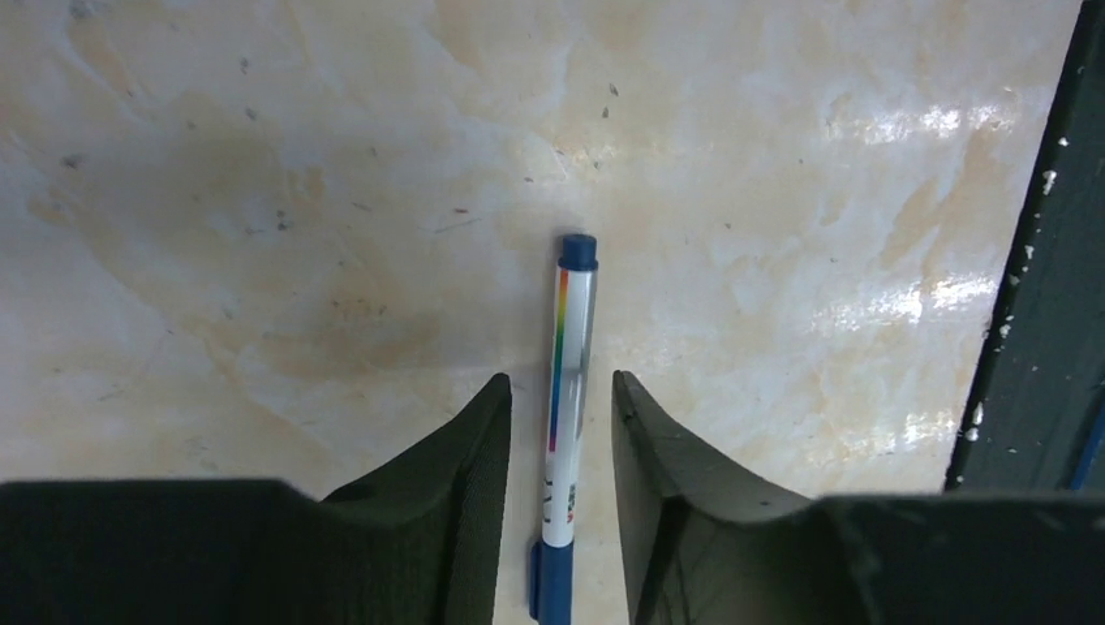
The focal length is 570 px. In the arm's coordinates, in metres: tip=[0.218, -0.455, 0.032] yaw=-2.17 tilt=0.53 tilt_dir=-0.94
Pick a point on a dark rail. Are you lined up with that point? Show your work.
Dark rail: pixel (1043, 259)
Going straight down, the gripper lands at: (556, 373)
Gap right in the picture ~ 0.172 m
Gap up in the picture ~ 0.019 m
Picture right, in the arm's axes = (cos(yaw), sin(yaw)) = (cos(-2.17), sin(-2.17)) = (-0.564, -0.826)
Picture up, in the arm's axes = (-sin(yaw), cos(yaw)) = (0.826, -0.564)
Move = gap right * picture right + gap up * picture up = 0.172 * (-0.564, -0.826) + 0.019 * (0.826, -0.564) = (-0.081, -0.153) m
Goal = tip + move = (0.218, -0.455) + (-0.081, -0.153) = (0.137, -0.608) m
Length of the move = sqrt((-0.081)**2 + (-0.153)**2) = 0.173 m
Lined up (within 0.02 m)? 0.173 >= 0.02, so no
